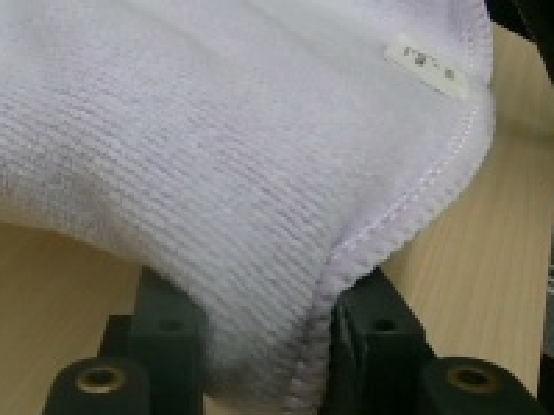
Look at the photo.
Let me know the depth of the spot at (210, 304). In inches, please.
3.5 inches.
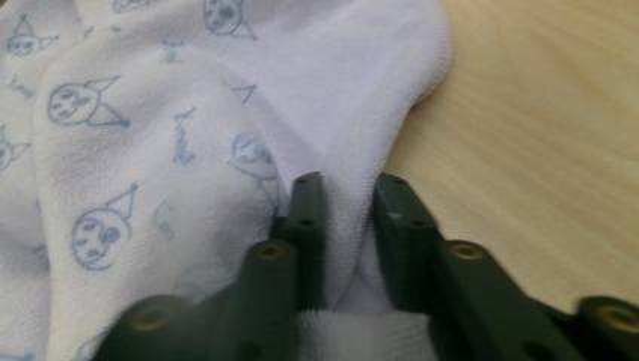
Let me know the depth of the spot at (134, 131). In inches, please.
4.8 inches.
